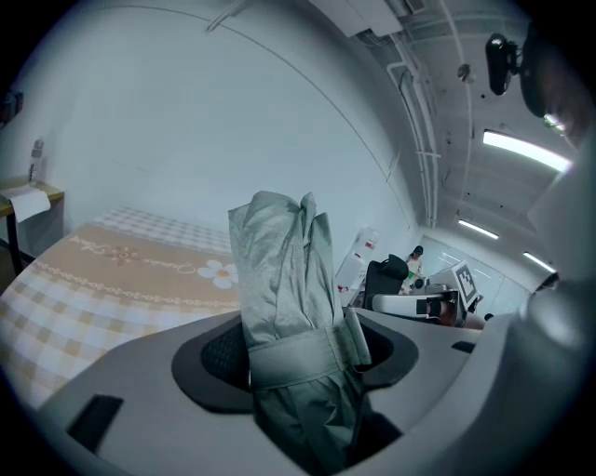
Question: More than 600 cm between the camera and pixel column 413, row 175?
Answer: No

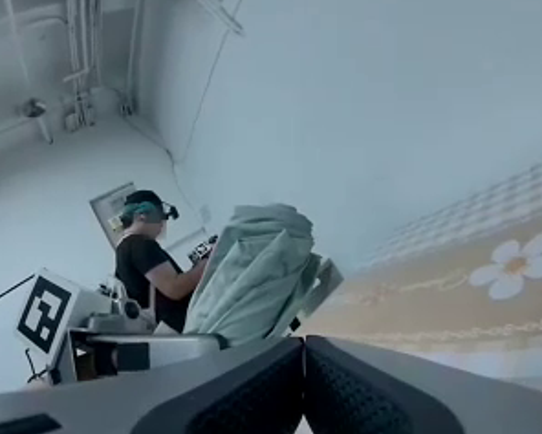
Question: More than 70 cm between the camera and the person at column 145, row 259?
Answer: Yes

